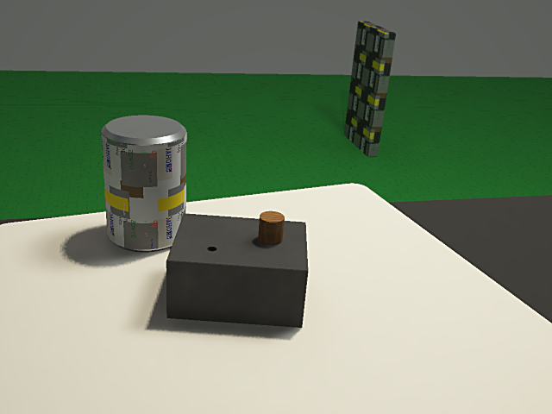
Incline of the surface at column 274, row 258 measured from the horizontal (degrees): 0
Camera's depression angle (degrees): 25
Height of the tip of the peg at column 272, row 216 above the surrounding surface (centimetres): 2.0
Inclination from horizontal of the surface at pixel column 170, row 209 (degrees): 90
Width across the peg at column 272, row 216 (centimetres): 2.0
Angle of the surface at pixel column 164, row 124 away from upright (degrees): 90
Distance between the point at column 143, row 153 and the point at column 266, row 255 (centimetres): 14.1
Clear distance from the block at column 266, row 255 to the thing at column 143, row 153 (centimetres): 2.9
